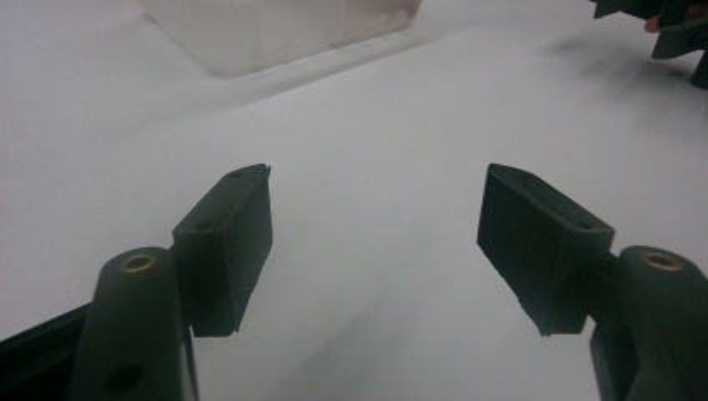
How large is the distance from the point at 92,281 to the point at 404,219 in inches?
5.43

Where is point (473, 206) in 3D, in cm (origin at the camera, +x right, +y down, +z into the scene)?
(6.6, 0.3, 20.1)

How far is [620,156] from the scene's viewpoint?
25.9 centimetres

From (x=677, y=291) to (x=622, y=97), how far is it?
339 millimetres

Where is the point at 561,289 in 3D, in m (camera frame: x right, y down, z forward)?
(0.044, 0.019, 0.076)

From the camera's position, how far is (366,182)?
7.95 inches

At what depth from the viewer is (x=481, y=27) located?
1.285ft

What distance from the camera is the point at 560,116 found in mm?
286

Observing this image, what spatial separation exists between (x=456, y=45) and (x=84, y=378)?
0.370m

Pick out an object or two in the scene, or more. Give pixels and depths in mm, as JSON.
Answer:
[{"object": "tub", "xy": [276, 29], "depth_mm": 243}]

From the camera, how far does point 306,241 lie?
169 mm

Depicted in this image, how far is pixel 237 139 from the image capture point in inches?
8.27

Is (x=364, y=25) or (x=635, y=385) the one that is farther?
(x=364, y=25)

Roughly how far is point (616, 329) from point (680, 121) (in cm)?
35.2

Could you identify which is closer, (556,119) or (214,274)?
(214,274)

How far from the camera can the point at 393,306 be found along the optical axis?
152 millimetres

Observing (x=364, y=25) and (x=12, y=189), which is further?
(x=364, y=25)

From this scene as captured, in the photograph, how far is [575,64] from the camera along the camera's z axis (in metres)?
0.360
